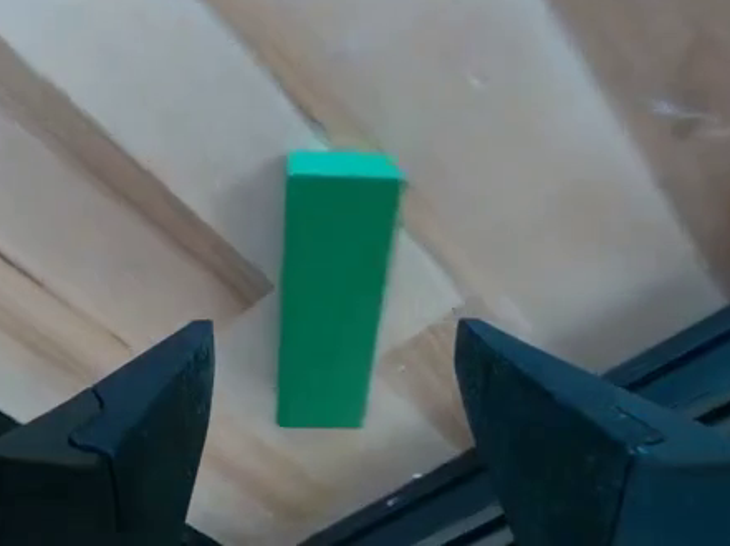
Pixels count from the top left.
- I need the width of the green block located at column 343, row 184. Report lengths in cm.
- Around 2.5 cm
